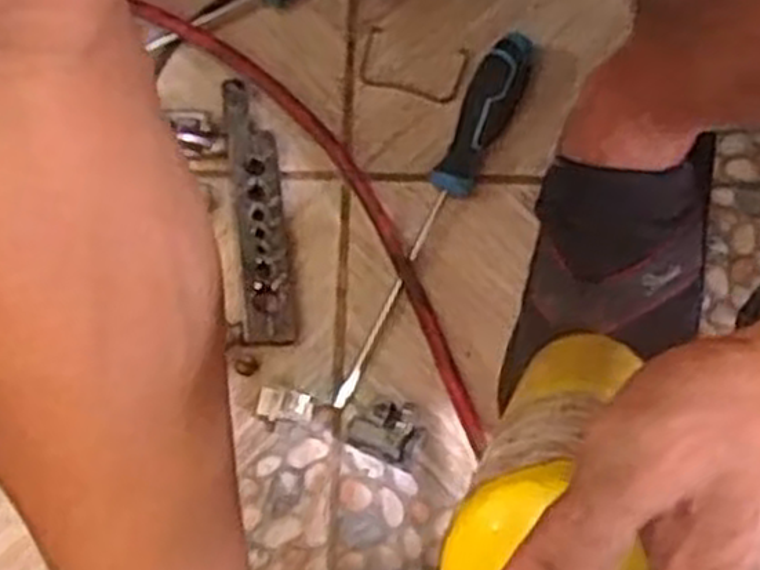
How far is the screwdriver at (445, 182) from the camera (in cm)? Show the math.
Edge pixels: (524, 33), (336, 409)
True size across the line of sight ≈ 25.6 cm
Size in pixels = sqrt((524 - 336)^2 + (409 - 33)^2) = 420 px
Focal length ≈ 1040 px
Distance = focal length * true size / size in pixels = 1040 * 25.6 / 420 = 63.4 cm
